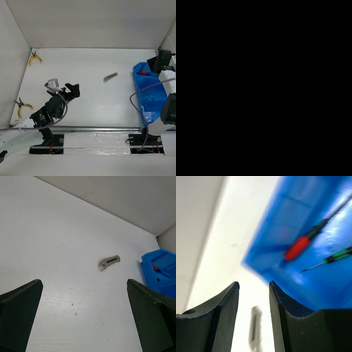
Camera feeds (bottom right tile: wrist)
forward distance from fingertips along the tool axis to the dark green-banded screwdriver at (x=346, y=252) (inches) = 3.2
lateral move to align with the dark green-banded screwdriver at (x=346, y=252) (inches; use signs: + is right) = +5.7
